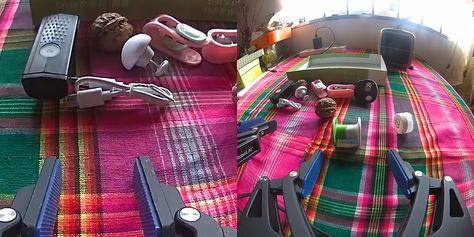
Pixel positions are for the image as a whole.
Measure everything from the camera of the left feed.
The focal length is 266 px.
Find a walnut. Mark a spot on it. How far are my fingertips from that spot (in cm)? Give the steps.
Where the fingertips would meet: pixel (97, 166), depth: about 13.1 cm
Walnut: pixel (112, 31), depth: about 17.6 cm
Ahead = object depth - fingertip depth = 17.6 - 13.1 = 4.5 cm
Right of the fingertips: about 1.0 cm
Down from the fingertips: about -7.9 cm
Total distance = sqrt(ahead^2 + right^2 + down^2) = sqrt(4.5^2 + 1.0^2 + (-7.9)^2) = 9.1 cm
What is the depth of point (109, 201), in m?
0.117
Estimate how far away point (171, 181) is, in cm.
12.3
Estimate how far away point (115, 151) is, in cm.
13.5
